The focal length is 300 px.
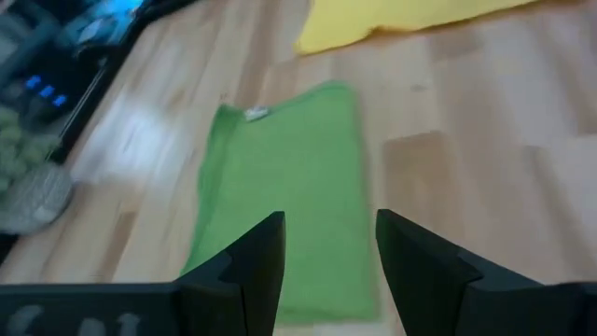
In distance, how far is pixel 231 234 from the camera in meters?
0.255

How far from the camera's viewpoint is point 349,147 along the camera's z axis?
25.4cm

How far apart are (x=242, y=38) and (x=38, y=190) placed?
1.072ft

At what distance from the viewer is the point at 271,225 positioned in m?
0.091

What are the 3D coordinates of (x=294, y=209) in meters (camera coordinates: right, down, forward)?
(-0.006, 0.031, 0.244)

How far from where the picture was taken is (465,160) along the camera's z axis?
209mm

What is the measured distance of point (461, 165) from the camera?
0.683 feet

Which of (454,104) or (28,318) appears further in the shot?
(454,104)

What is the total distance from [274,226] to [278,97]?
0.260m

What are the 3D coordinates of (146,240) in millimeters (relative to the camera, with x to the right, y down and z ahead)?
(-154, 69, 299)

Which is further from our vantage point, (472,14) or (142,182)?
(142,182)

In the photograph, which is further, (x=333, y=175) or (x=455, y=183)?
(x=333, y=175)

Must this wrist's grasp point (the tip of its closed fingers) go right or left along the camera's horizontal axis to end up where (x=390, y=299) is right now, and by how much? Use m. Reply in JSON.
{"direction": "right", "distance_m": 0.044}

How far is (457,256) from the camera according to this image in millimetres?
69

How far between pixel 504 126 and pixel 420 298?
188mm

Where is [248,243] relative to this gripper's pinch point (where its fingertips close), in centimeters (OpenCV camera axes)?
(-2.4, 0.0, -3.2)

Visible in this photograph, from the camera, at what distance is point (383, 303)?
0.182 metres

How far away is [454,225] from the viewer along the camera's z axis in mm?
190

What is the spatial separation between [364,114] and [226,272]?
22.8cm

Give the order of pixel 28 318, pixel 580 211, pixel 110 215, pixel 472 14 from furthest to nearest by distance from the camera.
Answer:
pixel 110 215, pixel 472 14, pixel 580 211, pixel 28 318

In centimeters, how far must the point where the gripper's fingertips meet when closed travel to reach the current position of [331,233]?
11.3

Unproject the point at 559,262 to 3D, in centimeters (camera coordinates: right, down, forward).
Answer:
(13.8, 4.9, 15.9)

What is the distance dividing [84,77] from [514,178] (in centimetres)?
71.8

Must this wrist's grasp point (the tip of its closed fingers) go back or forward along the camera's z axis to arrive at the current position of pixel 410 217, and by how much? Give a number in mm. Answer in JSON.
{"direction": "forward", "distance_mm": 95}

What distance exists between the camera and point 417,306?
0.076m

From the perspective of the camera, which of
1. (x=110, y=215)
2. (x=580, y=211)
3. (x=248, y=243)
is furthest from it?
(x=110, y=215)

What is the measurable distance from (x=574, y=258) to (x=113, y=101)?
2.018 ft
